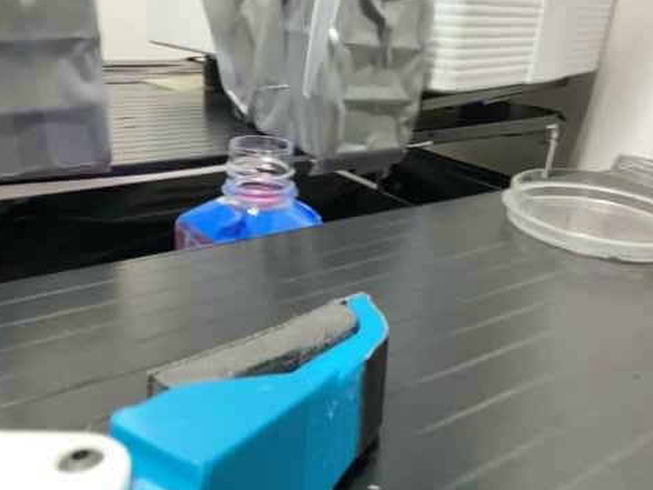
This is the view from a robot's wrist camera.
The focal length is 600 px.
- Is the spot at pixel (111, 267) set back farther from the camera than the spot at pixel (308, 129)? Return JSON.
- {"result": false}
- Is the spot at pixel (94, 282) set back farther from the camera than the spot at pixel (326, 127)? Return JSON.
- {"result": false}
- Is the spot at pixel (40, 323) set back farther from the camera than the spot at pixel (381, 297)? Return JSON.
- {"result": false}
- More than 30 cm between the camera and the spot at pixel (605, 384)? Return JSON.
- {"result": false}
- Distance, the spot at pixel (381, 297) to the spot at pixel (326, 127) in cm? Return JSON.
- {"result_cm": 19.8}
